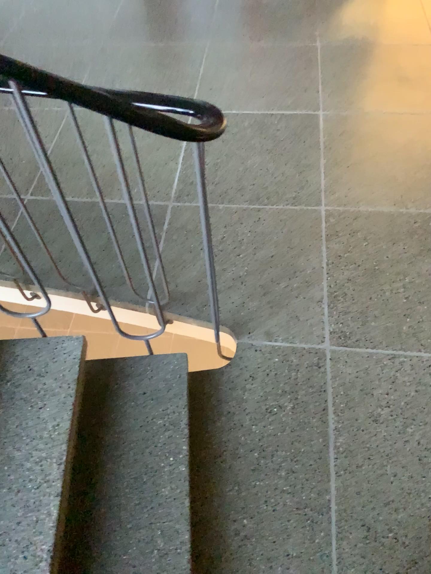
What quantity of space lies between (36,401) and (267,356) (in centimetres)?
76

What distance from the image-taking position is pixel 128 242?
1.75 meters

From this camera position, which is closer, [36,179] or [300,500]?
[300,500]

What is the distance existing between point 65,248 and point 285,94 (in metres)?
1.54

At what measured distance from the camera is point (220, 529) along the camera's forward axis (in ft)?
4.39

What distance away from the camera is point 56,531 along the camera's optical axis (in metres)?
1.22

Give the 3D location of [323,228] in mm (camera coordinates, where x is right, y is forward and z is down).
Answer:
(458, 2006, -221)

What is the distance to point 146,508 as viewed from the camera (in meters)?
1.25

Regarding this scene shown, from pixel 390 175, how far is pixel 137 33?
1970 mm

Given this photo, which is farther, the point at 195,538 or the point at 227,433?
the point at 227,433

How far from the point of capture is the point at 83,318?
4.92 ft

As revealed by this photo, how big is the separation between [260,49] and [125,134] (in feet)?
4.99

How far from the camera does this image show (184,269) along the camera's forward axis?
193cm

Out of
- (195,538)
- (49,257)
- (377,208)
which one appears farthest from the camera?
(377,208)

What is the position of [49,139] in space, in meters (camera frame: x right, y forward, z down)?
(-0.67, 1.93, -0.58)

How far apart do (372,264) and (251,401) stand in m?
0.75

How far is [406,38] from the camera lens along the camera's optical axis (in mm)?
2893

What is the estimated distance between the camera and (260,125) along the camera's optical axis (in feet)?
8.05

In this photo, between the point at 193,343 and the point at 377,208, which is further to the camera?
the point at 377,208

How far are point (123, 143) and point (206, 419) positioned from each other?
3.59 feet

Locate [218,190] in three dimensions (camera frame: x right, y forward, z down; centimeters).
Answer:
(1, 218, -42)

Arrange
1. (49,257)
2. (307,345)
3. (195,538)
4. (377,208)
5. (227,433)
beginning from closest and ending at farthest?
1. (195,538)
2. (227,433)
3. (307,345)
4. (49,257)
5. (377,208)

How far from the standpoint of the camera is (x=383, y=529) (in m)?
1.32
